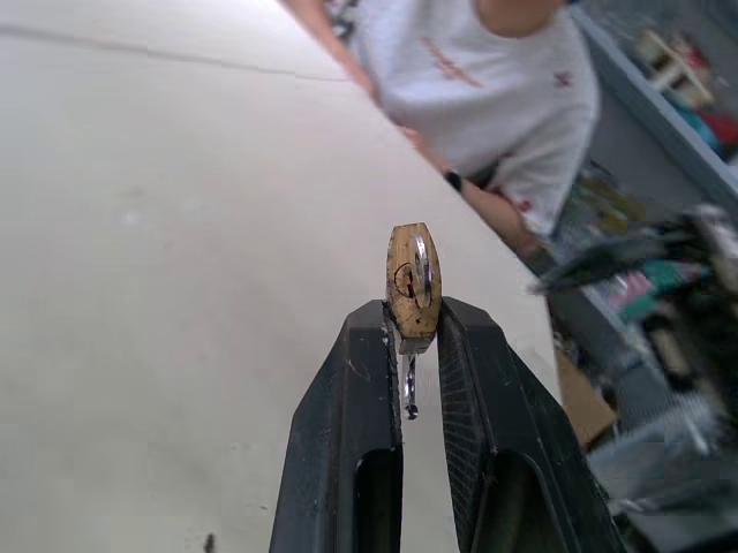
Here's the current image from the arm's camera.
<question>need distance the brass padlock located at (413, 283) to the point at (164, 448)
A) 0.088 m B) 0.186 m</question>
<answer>A</answer>
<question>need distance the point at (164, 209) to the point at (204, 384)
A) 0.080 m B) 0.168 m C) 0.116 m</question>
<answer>A</answer>
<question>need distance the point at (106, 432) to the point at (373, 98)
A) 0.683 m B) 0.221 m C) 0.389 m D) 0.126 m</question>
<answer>A</answer>
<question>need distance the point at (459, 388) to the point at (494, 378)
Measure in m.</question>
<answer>0.006 m</answer>
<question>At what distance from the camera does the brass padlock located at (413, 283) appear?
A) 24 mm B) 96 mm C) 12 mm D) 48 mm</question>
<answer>B</answer>
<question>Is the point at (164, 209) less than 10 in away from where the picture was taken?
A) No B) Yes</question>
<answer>B</answer>
